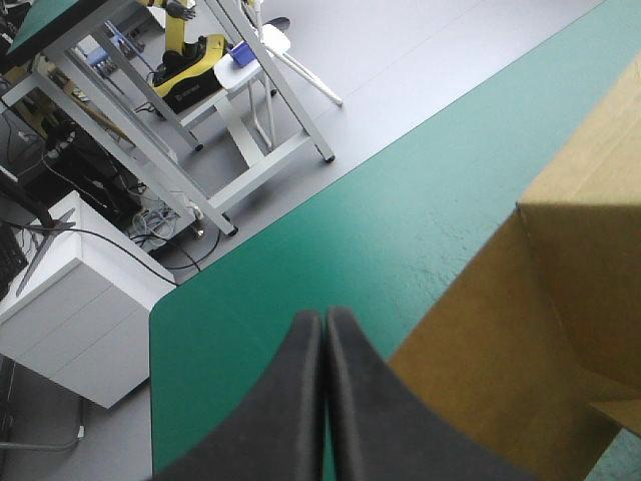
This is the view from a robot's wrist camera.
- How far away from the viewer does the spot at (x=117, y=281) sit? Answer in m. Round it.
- about 1.49 m
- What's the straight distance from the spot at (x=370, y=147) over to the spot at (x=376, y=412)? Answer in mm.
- about 1896 mm
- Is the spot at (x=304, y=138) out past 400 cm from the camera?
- no
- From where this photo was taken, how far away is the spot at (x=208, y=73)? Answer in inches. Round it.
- about 105 in
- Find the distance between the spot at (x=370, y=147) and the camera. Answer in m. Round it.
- about 1.94 m
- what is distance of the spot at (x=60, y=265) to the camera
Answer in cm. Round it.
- about 138 cm
